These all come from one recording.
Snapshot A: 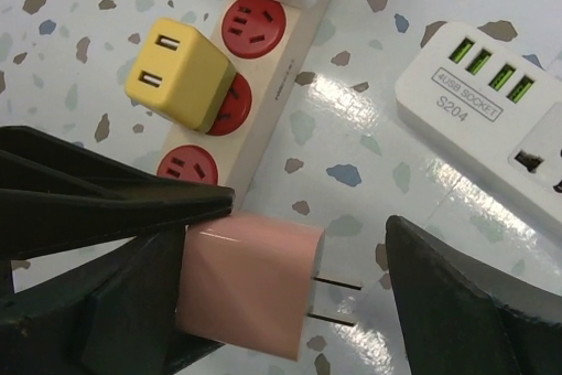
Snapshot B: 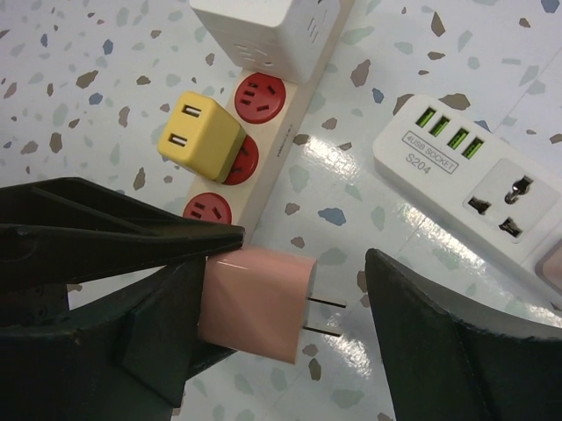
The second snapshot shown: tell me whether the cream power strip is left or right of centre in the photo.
right
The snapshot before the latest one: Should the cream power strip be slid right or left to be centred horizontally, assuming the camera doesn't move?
left
